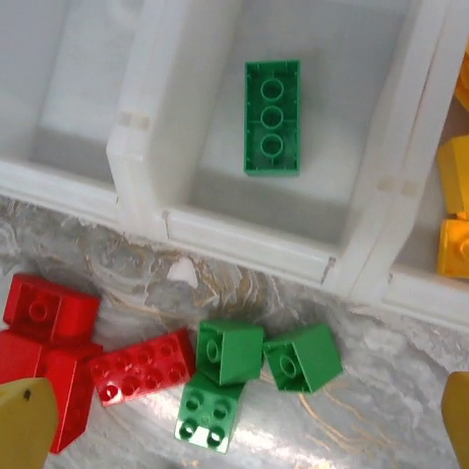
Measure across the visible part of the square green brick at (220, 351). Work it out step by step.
True size ~ 4.2 cm
Endpoints: (196, 350), (261, 355)
Size in the image = sqrt((261 - 196)**2 + (355 - 350)**2) = 65 px
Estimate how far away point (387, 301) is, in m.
0.21
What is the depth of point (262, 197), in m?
0.25
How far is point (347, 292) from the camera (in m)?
0.21
